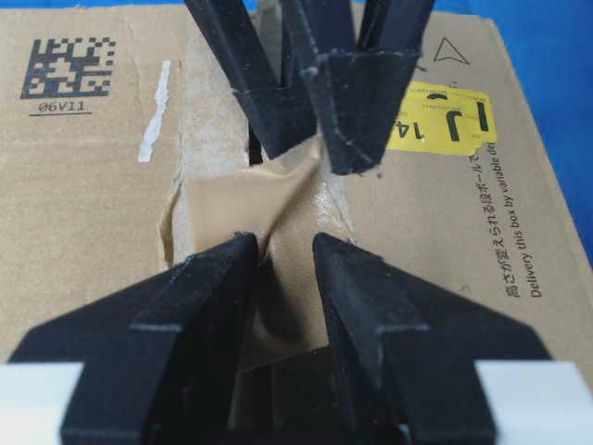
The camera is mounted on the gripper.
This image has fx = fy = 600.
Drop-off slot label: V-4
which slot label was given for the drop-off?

V-4

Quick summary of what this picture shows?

Dark gripper fingers are pulling at a piece of brown tape on a cardboard box that has printed markings and a sticker, with a blue surface behind it.

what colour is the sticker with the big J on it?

Yellow

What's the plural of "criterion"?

Criteria

Please compute the straight-line distance between the square code seen at (70, 68) and pixel (102, 167). (Unit: centimetres)

4.8 cm

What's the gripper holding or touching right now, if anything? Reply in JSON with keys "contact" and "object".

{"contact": true, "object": "loose flap of brown tape on a cardboard box"}

Is the square code seen at (70, 68) in excess of 12 cm from the lens? Write 1 for yes and 0 for no.

1

Which of these two is further from the camera: pixel (301, 116), pixel (432, 57)?

pixel (432, 57)

distance from camera to pixel (478, 134), in centimetres?

21.0 cm

